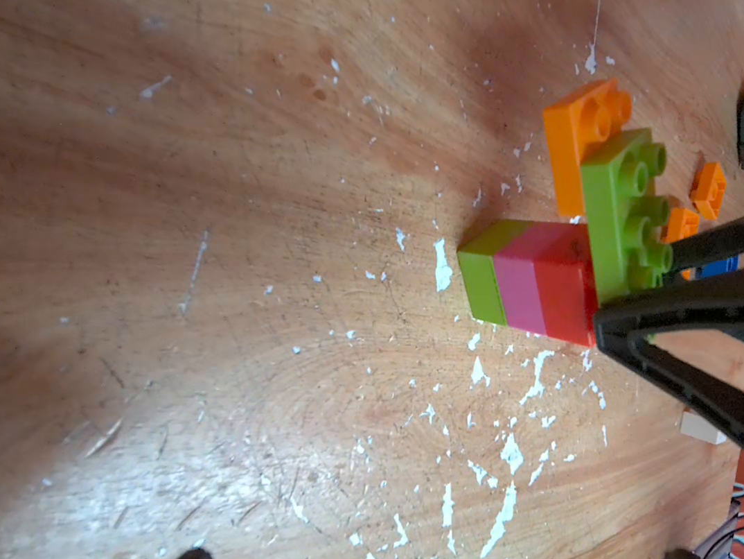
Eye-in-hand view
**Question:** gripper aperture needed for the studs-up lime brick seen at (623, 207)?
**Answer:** About 1.0 inches, judging by the image.

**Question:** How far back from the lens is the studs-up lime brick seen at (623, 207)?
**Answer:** It's about 5.8 inches away.

